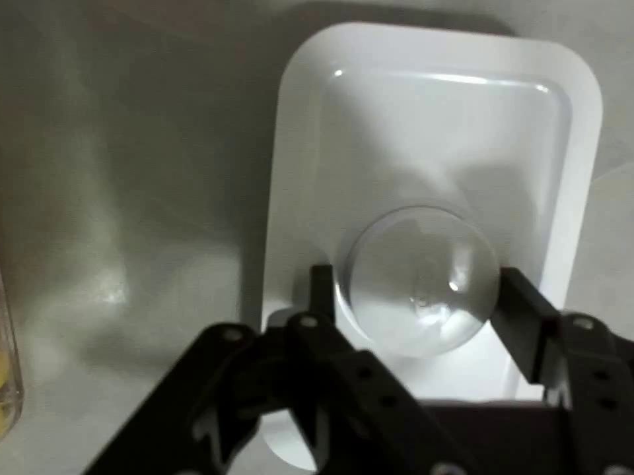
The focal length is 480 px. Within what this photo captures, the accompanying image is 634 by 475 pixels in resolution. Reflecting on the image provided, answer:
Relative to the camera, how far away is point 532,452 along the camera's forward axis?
3.26 inches

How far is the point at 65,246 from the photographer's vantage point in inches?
7.74

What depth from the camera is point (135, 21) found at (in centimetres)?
17.6

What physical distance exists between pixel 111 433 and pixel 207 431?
6.12 inches

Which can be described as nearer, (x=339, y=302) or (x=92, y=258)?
(x=339, y=302)

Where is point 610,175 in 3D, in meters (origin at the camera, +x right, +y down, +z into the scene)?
(0.120, -0.026, 0.195)

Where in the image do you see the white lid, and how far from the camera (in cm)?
(429,112), 15.8 cm

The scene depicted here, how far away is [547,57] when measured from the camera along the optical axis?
15.2 cm

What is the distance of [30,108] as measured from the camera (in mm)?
183

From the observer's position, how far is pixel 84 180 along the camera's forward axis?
0.190 m

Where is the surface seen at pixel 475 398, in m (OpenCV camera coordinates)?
(0.061, 0.062, 0.184)

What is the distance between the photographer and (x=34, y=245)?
196 millimetres

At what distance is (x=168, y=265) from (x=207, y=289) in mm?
19

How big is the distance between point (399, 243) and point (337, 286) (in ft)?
0.088

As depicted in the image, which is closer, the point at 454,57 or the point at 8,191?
the point at 454,57

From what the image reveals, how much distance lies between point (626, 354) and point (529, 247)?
0.187 feet

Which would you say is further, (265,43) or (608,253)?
(608,253)

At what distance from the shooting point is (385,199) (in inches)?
6.48
